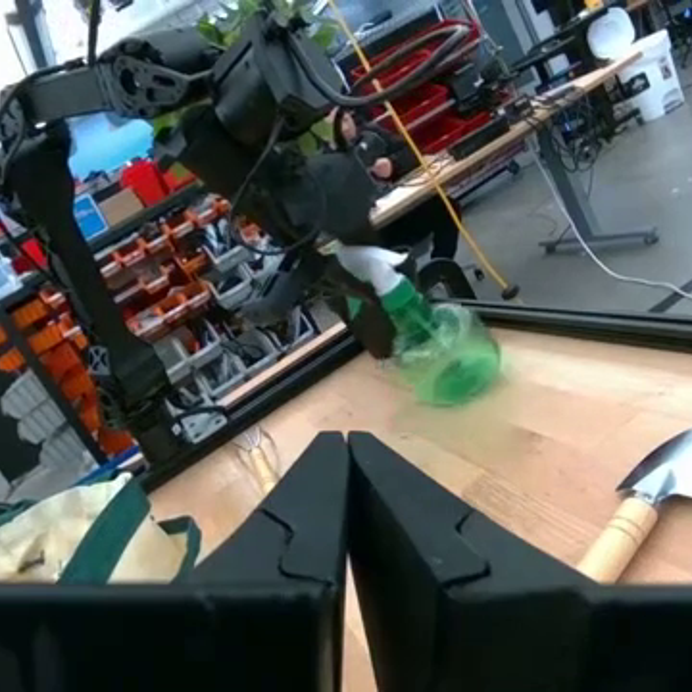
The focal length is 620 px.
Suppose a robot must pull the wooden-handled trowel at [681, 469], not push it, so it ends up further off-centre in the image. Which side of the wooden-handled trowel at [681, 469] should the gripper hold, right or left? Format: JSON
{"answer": "right"}
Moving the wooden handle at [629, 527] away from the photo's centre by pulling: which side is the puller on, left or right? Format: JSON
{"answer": "right"}
